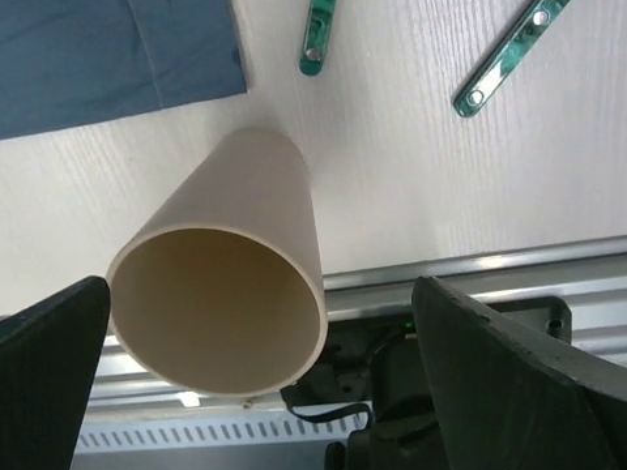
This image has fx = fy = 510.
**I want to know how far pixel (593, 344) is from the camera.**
35.7 centimetres

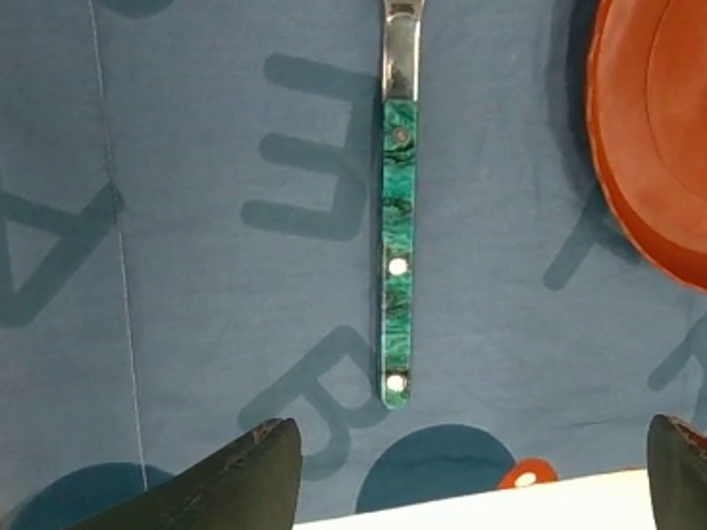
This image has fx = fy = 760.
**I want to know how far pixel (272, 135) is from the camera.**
26.2 centimetres

